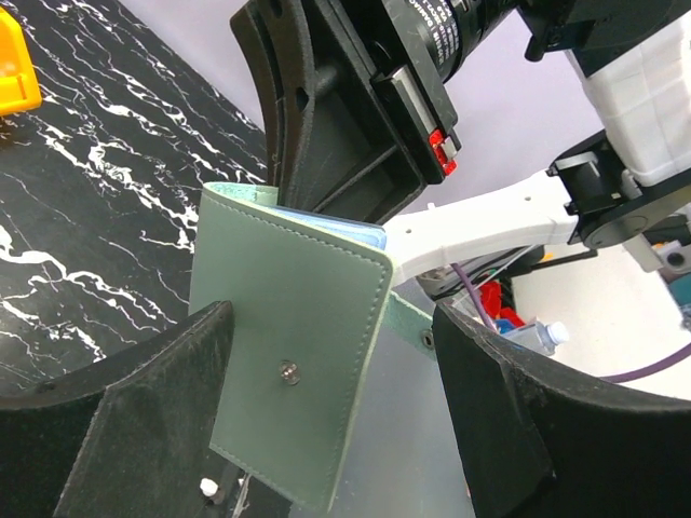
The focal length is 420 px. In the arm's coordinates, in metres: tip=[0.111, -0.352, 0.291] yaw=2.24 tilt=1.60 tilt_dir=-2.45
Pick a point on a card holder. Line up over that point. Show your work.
Card holder: at (286, 345)
Where the gripper would land: (79, 477)
Error right in the image: about -0.012 m (measured parallel to the ground, though from here the point appears right of the landing spot)
Error up in the image: about -0.013 m (measured parallel to the ground, though from here the point appears above the landing spot)
Image right, in the arm's axes = (cos(yaw), sin(yaw)) = (cos(2.24), sin(2.24)) = (-0.620, 0.784)
Image up, in the arm's axes = (-sin(yaw), cos(yaw)) = (-0.784, -0.620)
Move = error right * image right + error up * image up = -0.012 * (-0.620, 0.784) + (-0.013) * (-0.784, -0.620) = (0.018, -0.001) m
Target = tip + move = (0.111, -0.352) + (0.018, -0.001) = (0.129, -0.353) m
Length of the move = sqrt(0.018^2 + (-0.001)^2) = 0.018 m
Lined up to begin with (within 0.02 m)? 0.018 < 0.02, so yes
